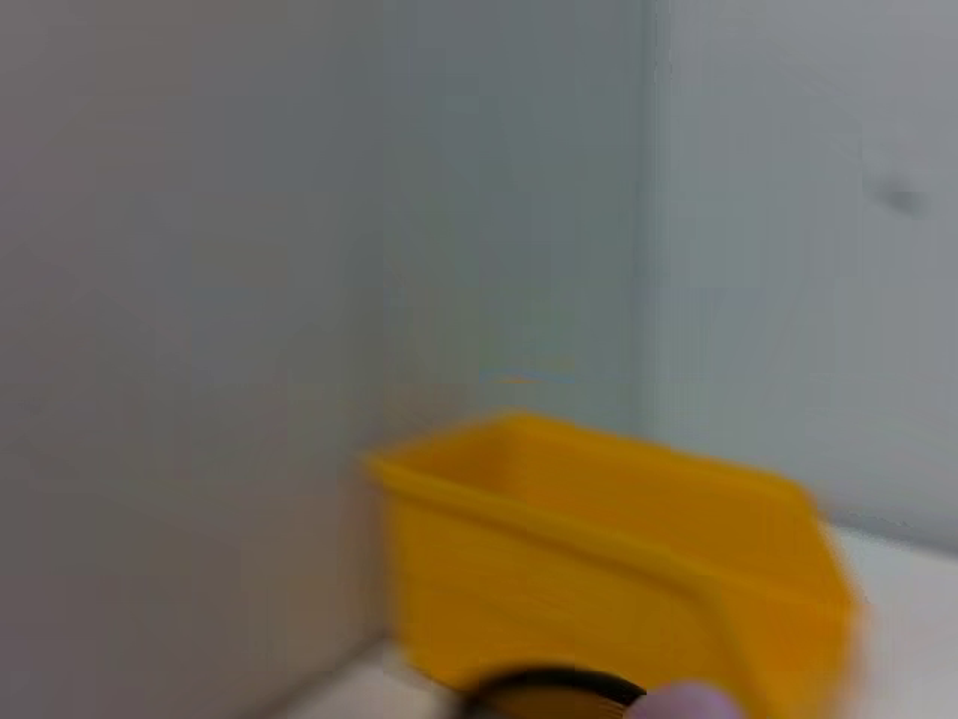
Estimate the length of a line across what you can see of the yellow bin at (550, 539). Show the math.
Actual size ~ 26.2 cm
Opposite edges: (387, 539), (849, 588)
Size in pixels = sqrt((849 - 387)**2 + (588 - 539)**2) = 465 px
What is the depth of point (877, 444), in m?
0.767
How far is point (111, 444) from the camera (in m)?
0.416
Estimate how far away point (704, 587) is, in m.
0.401
